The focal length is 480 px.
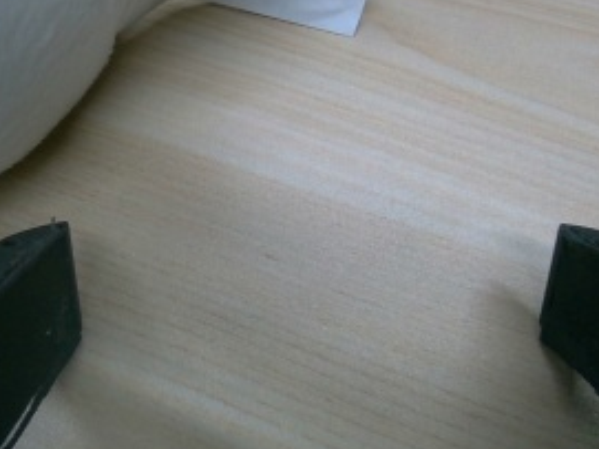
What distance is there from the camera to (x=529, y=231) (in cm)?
11.0

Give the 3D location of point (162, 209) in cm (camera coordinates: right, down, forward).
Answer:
(-3.1, -0.4, 10.8)

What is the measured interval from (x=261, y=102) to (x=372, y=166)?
33 mm

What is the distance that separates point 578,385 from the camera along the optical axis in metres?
0.097

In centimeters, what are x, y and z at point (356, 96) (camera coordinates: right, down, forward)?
(1.5, -3.3, 12.4)

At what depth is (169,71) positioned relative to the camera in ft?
0.409

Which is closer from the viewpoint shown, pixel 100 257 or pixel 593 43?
pixel 100 257

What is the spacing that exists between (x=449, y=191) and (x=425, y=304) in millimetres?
28

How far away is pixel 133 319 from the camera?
9.7 cm

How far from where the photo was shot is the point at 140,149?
0.114 meters

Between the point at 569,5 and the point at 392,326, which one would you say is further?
the point at 569,5

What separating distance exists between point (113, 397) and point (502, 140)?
105 mm

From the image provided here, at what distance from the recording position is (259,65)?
12.7 centimetres

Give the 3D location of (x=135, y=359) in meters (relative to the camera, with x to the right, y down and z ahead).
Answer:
(-0.032, 0.027, 0.094)

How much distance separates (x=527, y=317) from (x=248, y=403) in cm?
5.9

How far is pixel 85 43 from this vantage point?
3.50 inches

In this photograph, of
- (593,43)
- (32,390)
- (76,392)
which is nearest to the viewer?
(32,390)

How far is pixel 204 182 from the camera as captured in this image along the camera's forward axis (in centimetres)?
11.1

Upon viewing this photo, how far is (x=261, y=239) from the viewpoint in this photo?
0.347 feet

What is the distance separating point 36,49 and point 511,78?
0.113 metres

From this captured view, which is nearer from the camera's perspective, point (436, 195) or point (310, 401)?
point (310, 401)

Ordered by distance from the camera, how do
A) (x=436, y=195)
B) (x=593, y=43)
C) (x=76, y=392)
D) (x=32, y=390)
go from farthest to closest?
1. (x=593, y=43)
2. (x=436, y=195)
3. (x=76, y=392)
4. (x=32, y=390)

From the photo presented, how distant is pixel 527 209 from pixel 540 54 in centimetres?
4.9
